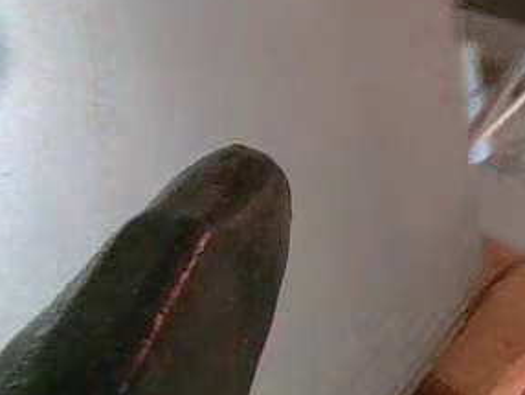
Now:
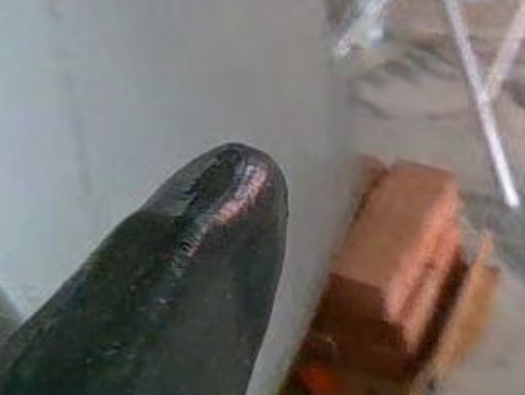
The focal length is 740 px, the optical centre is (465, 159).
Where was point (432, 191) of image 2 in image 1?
out of view
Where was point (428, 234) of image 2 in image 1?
out of view
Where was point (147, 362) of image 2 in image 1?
on the gripper
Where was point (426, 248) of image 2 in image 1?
out of view
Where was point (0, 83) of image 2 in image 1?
[38, 201]
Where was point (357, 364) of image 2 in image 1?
out of view
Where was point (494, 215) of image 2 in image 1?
out of view
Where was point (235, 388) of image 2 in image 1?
on the gripper
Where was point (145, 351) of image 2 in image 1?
on the gripper
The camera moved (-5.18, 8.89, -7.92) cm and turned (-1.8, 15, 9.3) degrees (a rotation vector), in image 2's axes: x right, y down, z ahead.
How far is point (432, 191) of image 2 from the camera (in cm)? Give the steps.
Same point in image 1: out of view, so can't triangulate
Depth ≈ 92.0 cm
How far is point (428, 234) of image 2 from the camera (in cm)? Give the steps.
Same point in image 1: out of view, so can't triangulate
Depth ≈ 89.3 cm
